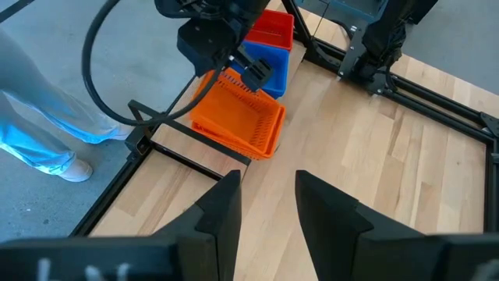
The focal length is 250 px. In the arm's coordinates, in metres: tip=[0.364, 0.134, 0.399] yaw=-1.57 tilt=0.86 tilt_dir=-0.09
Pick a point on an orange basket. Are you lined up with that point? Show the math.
Orange basket: pixel (237, 121)
Spot straight below the gripper: (231, 254)
Offset right in the image ≈ 0.001 m
Offset up in the image ≈ 0.239 m
Image right, in the arm's axes = (cos(yaw), sin(yaw)) = (cos(-1.57), sin(-1.57)) = (0.001, -1.000)
Image up, in the arm's axes = (-sin(yaw), cos(yaw)) = (1.000, 0.001)
Move = offset right × image right + offset up × image up = 0.001 × (0.001, -1.000) + 0.239 × (1.000, 0.001) = (0.239, -0.001) m
New position = tip + move = (0.364, 0.134) + (0.239, -0.001) = (0.603, 0.133) m
Length of the move = √(0.239² + (-0.001)²) = 0.239 m
Lined up (within 0.02 m)? 0.239 ≥ 0.02, so no
